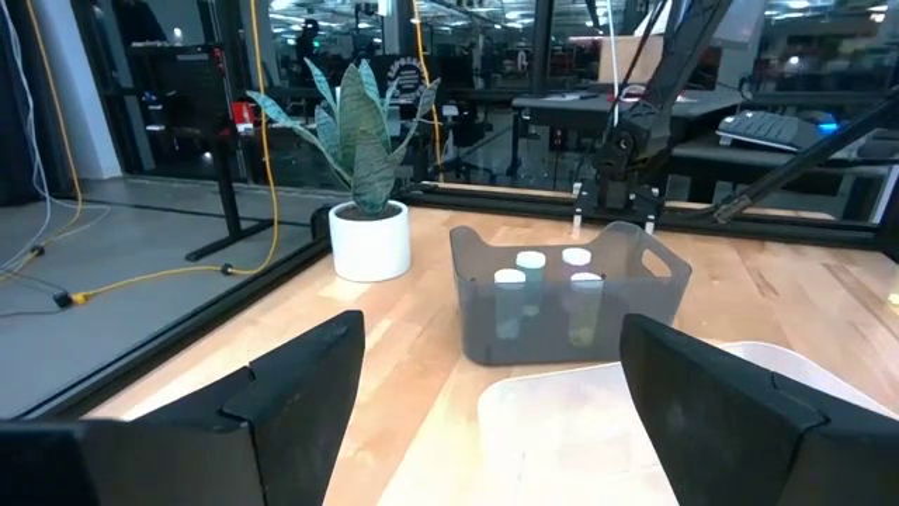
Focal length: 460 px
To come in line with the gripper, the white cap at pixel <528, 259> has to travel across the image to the left.
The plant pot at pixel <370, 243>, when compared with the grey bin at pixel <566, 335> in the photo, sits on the left.
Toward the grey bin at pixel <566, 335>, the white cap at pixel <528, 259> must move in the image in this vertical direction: down.
